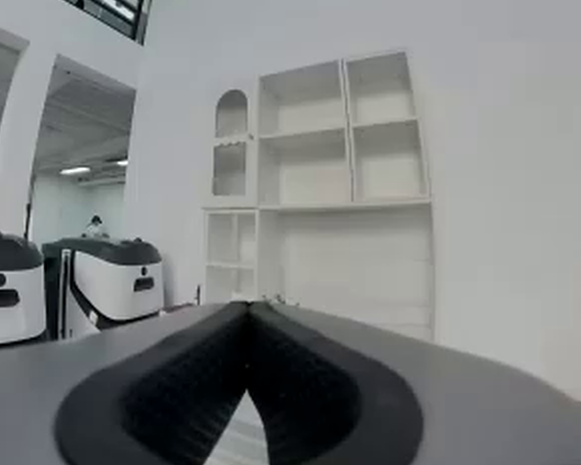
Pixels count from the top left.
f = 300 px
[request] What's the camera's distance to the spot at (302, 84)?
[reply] About 1364 millimetres.
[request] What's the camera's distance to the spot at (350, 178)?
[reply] About 1146 millimetres.
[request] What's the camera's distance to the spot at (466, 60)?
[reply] About 1152 millimetres.
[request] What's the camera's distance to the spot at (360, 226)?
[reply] About 1403 millimetres.
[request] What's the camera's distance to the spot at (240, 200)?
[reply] About 1299 millimetres.
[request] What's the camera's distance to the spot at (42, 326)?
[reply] About 1063 millimetres.
